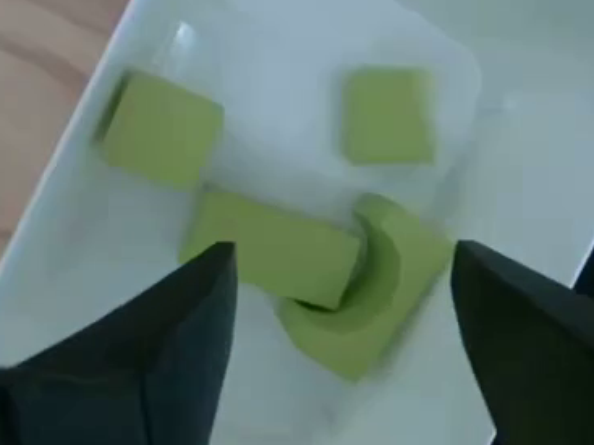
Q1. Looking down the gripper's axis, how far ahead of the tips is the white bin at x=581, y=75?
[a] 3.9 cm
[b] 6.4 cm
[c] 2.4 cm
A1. [b] 6.4 cm

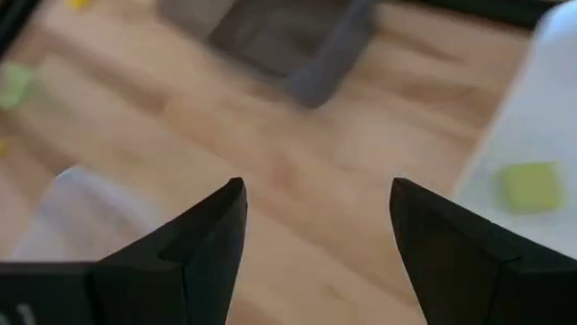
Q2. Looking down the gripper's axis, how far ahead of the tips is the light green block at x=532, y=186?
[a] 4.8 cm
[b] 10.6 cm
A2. [b] 10.6 cm

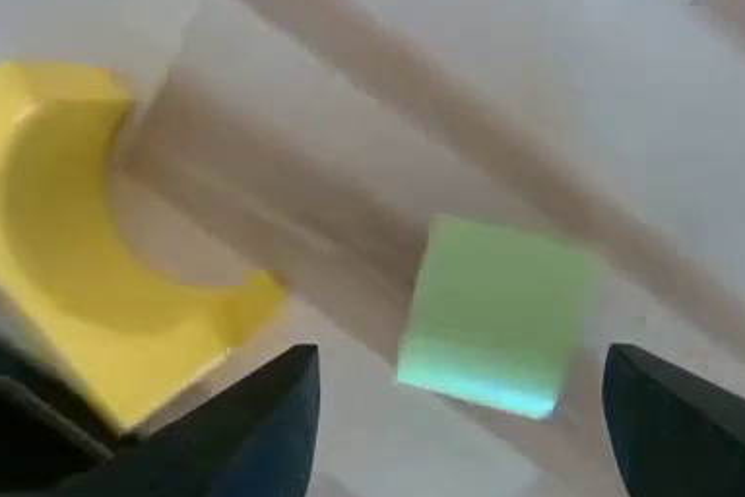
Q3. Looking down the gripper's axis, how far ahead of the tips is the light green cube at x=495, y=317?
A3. 0.9 cm

